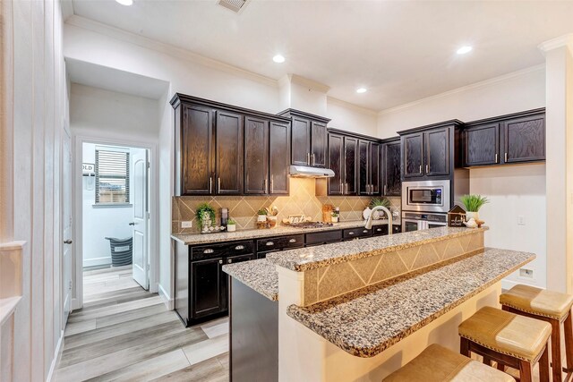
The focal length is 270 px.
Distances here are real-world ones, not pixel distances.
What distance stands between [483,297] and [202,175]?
2976 mm

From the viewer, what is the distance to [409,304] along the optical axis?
1183 millimetres

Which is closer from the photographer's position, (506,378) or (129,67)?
(506,378)

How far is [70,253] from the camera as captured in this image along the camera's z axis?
3.18m

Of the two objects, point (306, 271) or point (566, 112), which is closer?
point (306, 271)

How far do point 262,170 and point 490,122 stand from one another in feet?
11.2

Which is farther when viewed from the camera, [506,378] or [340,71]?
[340,71]

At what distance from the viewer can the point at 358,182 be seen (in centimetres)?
490

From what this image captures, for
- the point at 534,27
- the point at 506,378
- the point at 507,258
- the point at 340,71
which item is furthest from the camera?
the point at 340,71

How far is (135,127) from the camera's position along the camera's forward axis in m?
3.64

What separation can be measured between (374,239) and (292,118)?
2.67 metres

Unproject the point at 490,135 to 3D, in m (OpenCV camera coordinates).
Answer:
(2.99, -0.82, 3.90)

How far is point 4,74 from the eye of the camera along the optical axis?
1055 mm

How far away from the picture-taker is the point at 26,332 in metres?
1.30

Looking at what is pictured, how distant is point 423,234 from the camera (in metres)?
1.90

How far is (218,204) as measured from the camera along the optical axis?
3.64 meters

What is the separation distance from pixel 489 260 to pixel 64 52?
168 inches

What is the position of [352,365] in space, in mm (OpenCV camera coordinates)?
(306, 812, 1234)

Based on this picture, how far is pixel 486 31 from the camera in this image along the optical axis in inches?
115

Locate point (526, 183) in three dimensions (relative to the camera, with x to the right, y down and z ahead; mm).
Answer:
(3435, -102, 3791)

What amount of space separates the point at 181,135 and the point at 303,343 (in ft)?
8.65

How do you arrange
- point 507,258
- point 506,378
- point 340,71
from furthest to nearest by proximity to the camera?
point 340,71
point 507,258
point 506,378

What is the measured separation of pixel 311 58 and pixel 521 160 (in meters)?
3.16
